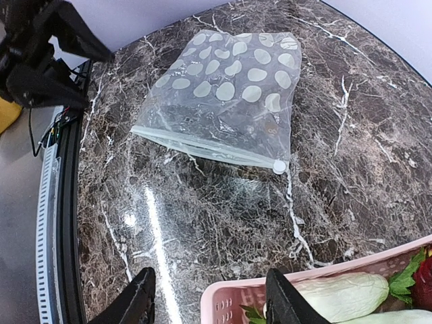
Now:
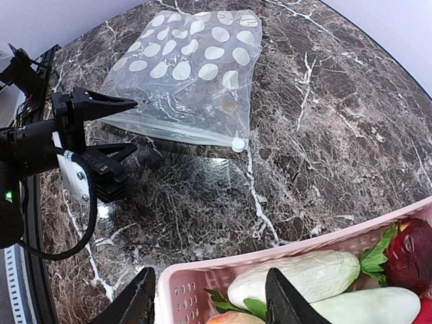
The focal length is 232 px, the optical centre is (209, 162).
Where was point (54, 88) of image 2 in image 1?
[93, 100]
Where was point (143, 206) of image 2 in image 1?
[183, 222]
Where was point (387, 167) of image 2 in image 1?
[418, 192]
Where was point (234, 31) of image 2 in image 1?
[275, 53]
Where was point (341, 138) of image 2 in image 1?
[376, 163]
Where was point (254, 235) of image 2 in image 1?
[290, 256]
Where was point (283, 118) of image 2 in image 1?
[321, 142]
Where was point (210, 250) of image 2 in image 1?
[247, 268]
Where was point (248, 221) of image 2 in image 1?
[285, 241]
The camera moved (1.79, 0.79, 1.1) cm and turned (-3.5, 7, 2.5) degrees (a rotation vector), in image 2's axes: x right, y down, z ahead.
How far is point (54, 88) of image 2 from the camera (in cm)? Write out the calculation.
Same point in image 1: (93, 100)
Lens distortion: too large to triangulate
Depth ~ 45.7 cm
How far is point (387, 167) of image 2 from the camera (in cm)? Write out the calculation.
Same point in image 1: (418, 192)
Lens distortion: too large to triangulate
Depth ~ 24.6 cm
